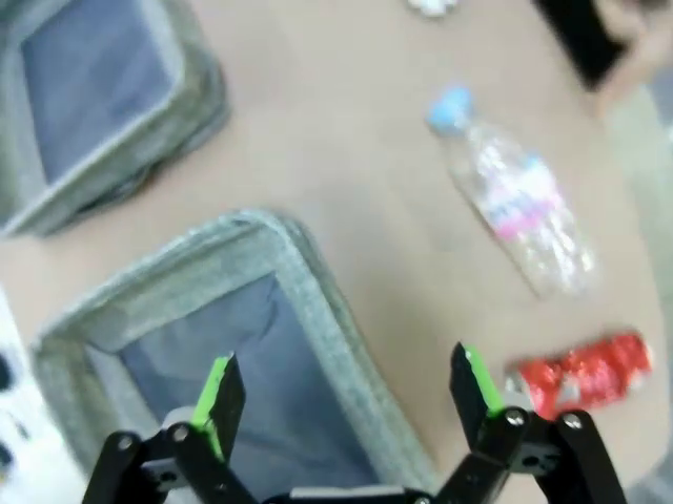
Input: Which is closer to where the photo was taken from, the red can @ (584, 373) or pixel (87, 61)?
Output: The red can @ (584, 373).
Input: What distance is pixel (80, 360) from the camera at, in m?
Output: 0.264 metres.
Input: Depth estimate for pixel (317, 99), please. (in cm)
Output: 27.5 centimetres.
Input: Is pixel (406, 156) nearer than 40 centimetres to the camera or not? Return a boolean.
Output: True
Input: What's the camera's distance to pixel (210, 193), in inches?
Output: 11.1 inches.
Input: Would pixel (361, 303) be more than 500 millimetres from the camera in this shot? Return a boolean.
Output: False
